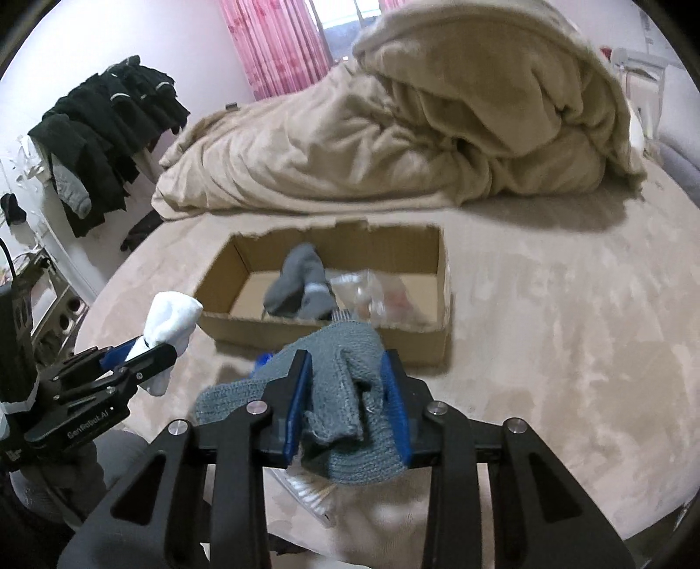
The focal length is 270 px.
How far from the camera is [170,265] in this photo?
48.0 cm

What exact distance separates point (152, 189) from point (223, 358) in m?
1.892

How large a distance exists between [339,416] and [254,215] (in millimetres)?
516

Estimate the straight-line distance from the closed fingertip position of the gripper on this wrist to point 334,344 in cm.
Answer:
1.1

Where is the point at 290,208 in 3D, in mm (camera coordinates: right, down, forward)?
(-102, -143, 474)

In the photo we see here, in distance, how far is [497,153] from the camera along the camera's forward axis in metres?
0.320

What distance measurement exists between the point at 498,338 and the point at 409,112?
346 mm

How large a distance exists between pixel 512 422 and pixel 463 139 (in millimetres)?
426

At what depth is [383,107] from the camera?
35.5 cm

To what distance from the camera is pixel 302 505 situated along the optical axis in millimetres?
167

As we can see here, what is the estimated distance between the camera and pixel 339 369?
0.371ft

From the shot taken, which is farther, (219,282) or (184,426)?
(219,282)

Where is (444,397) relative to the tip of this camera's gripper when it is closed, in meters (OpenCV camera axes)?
(0.080, 0.054, 0.070)

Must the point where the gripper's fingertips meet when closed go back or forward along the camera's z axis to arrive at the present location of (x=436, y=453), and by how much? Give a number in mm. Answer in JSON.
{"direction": "back", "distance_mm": 69}

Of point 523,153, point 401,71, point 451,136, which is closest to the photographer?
point 401,71

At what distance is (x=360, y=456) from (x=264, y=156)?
501mm

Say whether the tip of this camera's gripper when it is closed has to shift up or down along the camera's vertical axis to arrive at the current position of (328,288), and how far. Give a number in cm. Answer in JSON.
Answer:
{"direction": "up", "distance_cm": 3.5}

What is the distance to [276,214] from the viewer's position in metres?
0.501

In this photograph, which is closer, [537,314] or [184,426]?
[184,426]

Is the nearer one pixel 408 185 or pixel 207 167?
pixel 408 185

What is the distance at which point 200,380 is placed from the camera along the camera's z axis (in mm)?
264

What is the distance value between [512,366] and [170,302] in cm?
28.9

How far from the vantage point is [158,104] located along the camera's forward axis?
3.570 ft

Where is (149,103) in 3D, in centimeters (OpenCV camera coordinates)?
(-119.9, -111.7, 101.9)

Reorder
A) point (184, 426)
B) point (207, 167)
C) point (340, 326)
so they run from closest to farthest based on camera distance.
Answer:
point (184, 426), point (340, 326), point (207, 167)

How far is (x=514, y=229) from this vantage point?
1.037ft

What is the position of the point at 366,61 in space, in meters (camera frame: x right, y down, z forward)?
(0.036, -0.399, 0.353)
